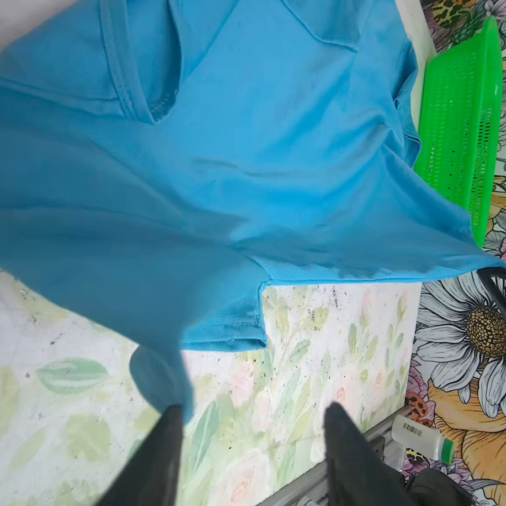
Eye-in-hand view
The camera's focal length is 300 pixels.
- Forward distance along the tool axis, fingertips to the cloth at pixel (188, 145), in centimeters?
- 15.2 cm
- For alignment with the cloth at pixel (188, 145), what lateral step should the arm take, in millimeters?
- Left 43 mm
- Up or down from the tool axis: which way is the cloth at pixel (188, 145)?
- Up
